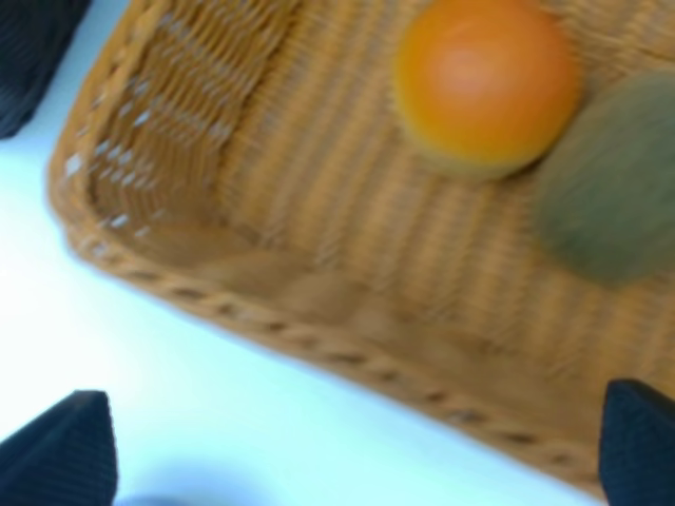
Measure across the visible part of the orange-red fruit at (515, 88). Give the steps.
Real size ~ 6.4 cm
Edges: (394, 88), (582, 88)
Size in the image = 582 - 394 = 188 px
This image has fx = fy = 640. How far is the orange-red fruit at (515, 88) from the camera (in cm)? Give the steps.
Distance from the camera = focal length * real size / size in the image = 640 * 6.4 / 188 = 21.8 cm
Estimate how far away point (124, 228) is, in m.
0.202
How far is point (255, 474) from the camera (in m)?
0.252
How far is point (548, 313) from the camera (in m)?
0.234
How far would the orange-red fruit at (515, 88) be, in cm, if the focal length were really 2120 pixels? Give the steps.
Distance from the camera = focal length * real size / size in the image = 2120 * 6.4 / 188 = 72.2 cm
